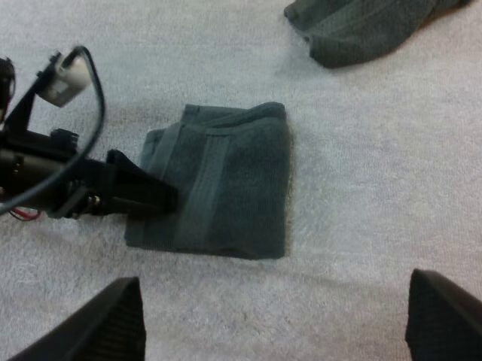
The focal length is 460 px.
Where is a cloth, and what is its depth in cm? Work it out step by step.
Pixel: (224, 156)
Edges: (152, 174), (287, 182)
Size in the image = √((287 - 152)² + (182 - 174)²) = 135 px
Actual size ≈ 14.0 cm
Depth = focal length · actual size / size in the image = 460 · 14.0 / 135 = 47.7 cm
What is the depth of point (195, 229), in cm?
44.4
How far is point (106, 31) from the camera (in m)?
0.56
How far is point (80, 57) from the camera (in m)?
0.33
